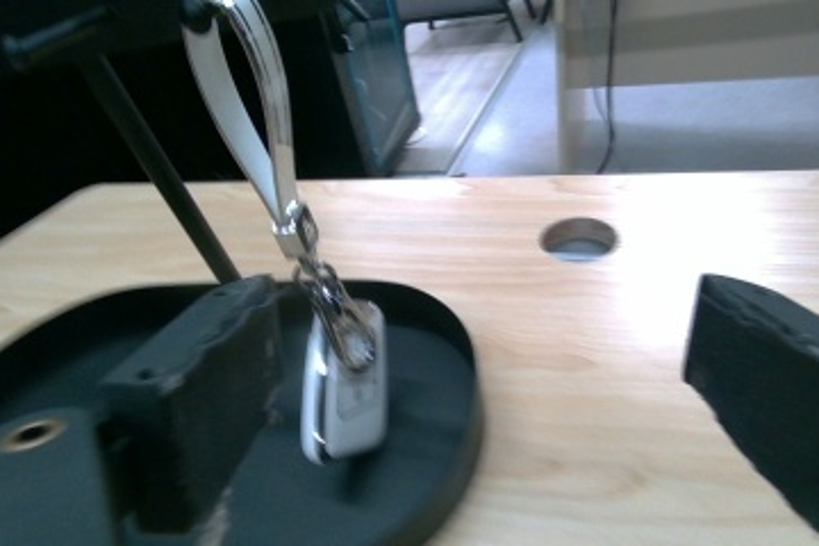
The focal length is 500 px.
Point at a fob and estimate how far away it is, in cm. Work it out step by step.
Location: (344, 392)
Endpoints: (303, 382), (385, 382)
Apparent span = 385 - 303 = 82 px
Physical span: about 3.6 cm
Distance from the camera = focal length * physical span / apparent span = 500 * 3.6 / 82 = 22.0 cm
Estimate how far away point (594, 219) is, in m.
0.33
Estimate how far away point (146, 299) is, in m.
0.31
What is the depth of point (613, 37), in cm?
121.7
